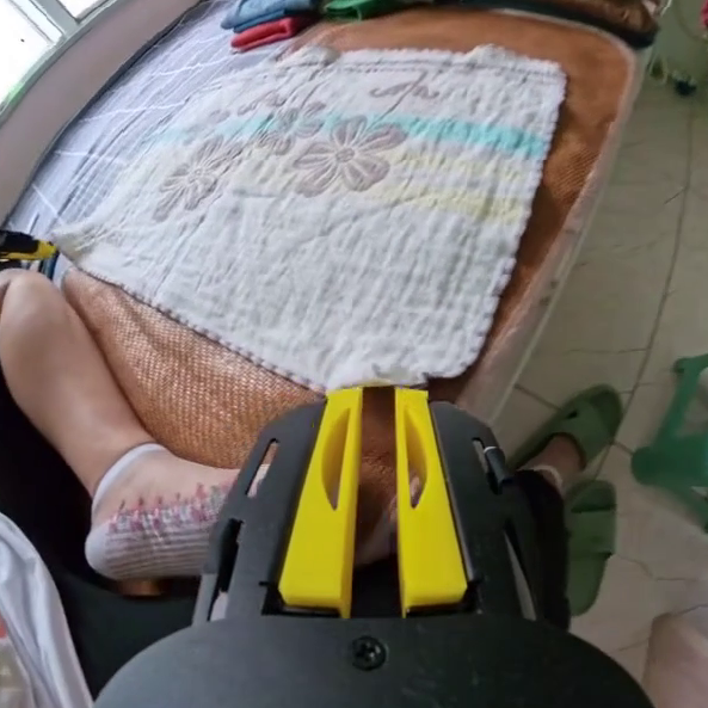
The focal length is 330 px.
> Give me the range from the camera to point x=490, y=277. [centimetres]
25.5 cm
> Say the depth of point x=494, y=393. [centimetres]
25.8 cm
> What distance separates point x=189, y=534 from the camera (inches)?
7.8 in
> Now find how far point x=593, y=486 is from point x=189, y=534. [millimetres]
736 mm
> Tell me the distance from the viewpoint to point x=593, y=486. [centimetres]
55.4 cm
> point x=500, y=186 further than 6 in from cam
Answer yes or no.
yes
